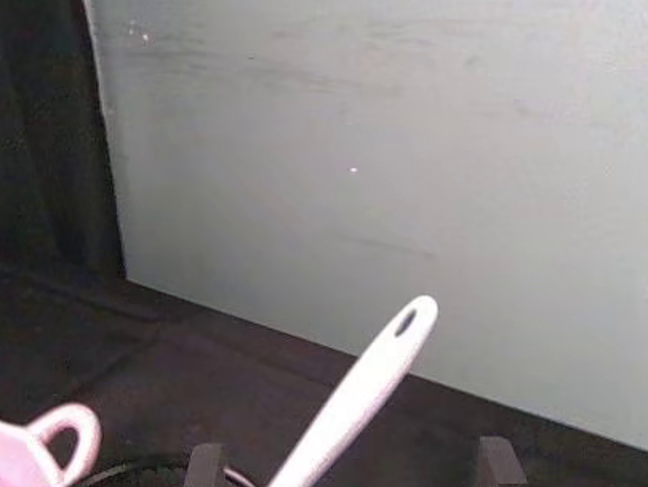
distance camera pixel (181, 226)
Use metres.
Around 0.947 m.

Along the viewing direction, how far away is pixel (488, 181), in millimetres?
689 mm or so.

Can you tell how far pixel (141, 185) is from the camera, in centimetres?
Roughly 95.8 cm.

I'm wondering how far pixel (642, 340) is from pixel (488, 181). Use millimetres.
My estimate is 231 mm.

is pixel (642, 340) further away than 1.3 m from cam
No.

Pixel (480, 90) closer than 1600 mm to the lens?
Yes.

